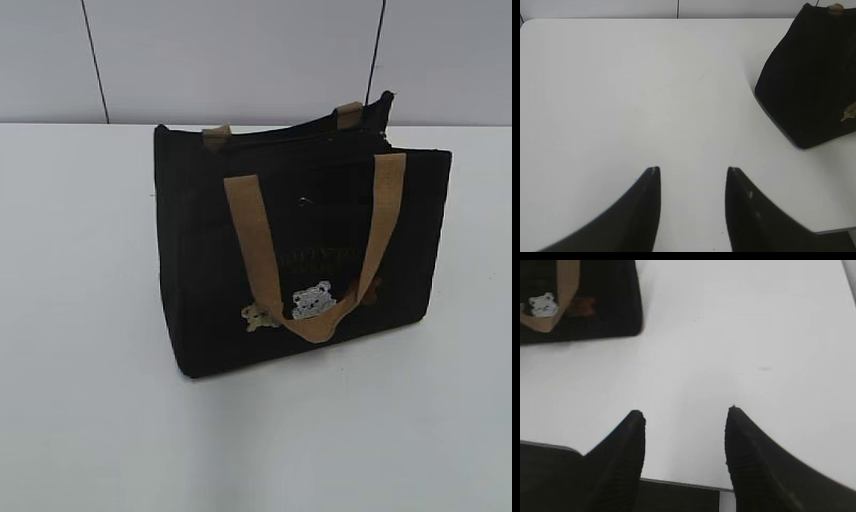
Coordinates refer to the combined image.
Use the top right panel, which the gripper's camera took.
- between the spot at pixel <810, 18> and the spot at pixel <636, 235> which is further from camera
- The more distant is the spot at pixel <810, 18>.
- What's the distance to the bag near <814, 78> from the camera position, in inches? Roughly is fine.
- Depth: 13 in.
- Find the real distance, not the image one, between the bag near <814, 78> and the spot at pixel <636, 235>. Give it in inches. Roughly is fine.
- I'd say 13 in.
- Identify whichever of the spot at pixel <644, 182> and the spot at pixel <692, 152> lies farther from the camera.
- The farther one is the spot at pixel <692, 152>.
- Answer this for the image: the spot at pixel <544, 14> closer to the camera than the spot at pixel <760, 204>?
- no
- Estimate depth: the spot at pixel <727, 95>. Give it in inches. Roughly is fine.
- It's 18 in away.
